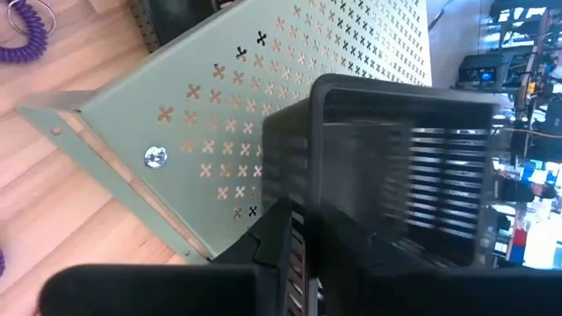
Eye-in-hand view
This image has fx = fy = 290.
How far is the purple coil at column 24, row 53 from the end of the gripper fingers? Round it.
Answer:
21 cm
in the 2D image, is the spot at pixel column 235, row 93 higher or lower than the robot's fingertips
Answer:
higher
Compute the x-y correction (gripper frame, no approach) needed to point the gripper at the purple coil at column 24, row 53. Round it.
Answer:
left 18 cm and up 6 cm
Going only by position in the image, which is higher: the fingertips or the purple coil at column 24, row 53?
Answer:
the purple coil at column 24, row 53
